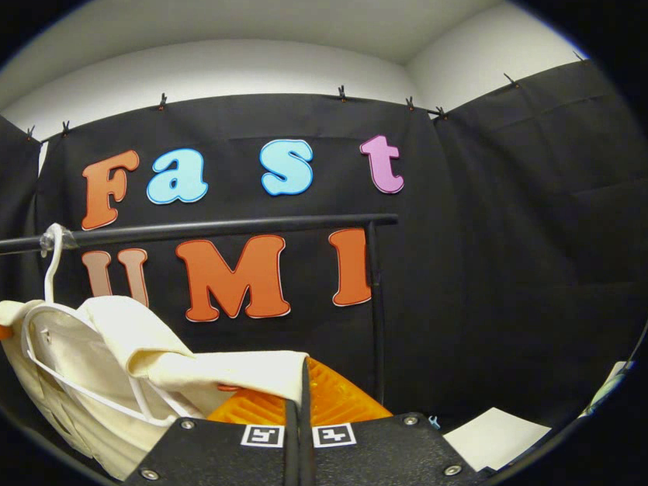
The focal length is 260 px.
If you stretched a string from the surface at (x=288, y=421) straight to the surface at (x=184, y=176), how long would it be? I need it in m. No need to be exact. 0.92m
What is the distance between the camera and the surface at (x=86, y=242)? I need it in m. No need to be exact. 0.17m
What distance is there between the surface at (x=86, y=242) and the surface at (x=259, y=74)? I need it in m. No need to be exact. 1.30m
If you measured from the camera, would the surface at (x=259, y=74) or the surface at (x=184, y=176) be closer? the surface at (x=184, y=176)
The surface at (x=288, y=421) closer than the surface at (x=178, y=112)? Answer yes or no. yes
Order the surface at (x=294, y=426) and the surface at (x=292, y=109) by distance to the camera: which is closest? the surface at (x=294, y=426)
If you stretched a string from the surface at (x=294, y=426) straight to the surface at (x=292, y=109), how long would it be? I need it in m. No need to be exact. 1.10m
